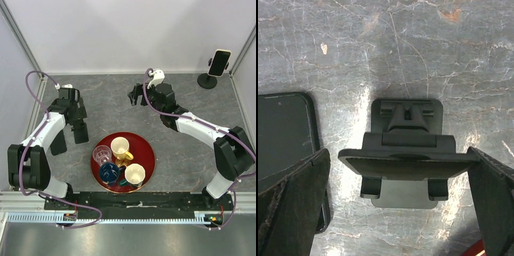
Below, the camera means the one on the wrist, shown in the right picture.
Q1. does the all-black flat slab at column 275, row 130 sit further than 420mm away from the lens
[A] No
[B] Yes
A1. [A]

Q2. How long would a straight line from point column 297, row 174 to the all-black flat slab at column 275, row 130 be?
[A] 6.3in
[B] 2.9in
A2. [A]

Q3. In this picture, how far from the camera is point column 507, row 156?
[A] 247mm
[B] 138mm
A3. [A]

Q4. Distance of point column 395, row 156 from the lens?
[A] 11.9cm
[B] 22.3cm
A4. [A]

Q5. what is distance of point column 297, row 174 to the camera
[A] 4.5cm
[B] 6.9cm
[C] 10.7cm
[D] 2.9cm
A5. [C]

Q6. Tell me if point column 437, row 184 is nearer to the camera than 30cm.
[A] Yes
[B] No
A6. [A]

